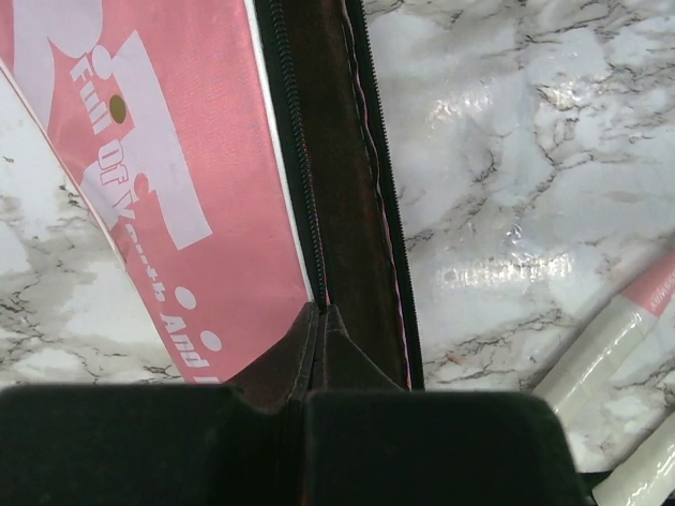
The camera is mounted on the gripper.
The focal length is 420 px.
<question>Is the spot at (x=44, y=368) more distant from the camera than 10 cm?</question>
<answer>yes</answer>
<question>Find which of the spot at (x=276, y=202) and the spot at (x=492, y=267) lies farther from the camera.</question>
<answer>the spot at (x=492, y=267)</answer>
<question>Depth to the spot at (x=231, y=25), please. Answer in centimetres.</question>
<answer>about 12.8 cm</answer>
<question>Check whether the distance from the camera to the spot at (x=288, y=112) is below 18 cm.</question>
<answer>yes</answer>
<question>What's the spatial distance between the spot at (x=492, y=267) and the spot at (x=276, y=202)? Answer in centimetres.</question>
<answer>about 15.9 cm</answer>
